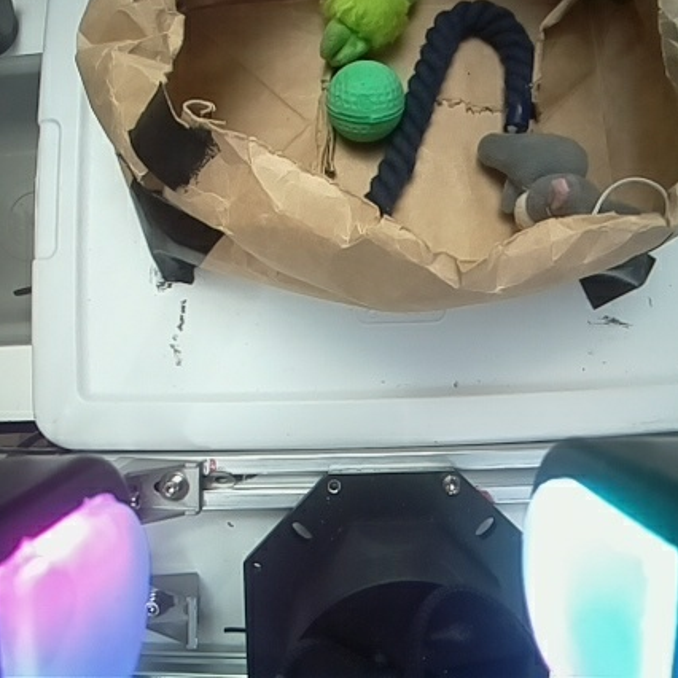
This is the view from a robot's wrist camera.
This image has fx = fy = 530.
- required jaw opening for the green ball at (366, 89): 3.8 centimetres.
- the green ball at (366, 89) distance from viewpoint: 25.4 centimetres.
